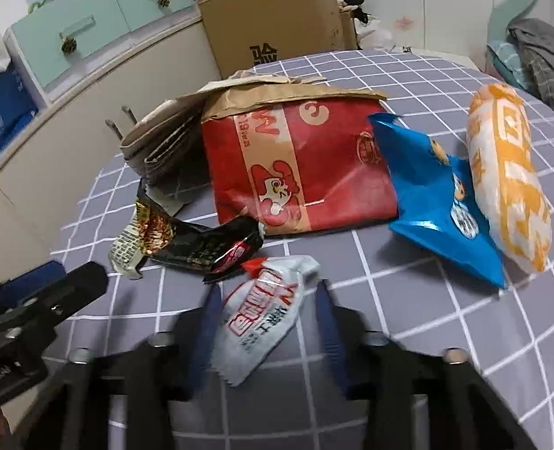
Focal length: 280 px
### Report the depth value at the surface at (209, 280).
14.6 centimetres.

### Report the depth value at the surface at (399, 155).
12.8 centimetres.

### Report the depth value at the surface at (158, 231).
15.3 centimetres.

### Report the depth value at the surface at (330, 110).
13.8 centimetres.

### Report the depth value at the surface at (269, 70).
33.5 centimetres.

